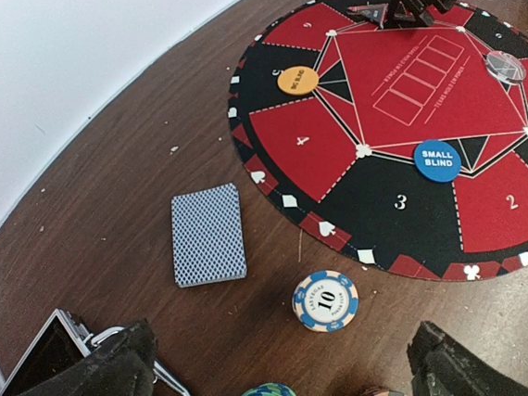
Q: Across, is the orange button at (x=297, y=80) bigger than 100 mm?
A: Nope
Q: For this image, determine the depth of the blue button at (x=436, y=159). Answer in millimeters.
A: Around 274 mm
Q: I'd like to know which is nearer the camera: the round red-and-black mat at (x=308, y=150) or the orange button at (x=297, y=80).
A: The round red-and-black mat
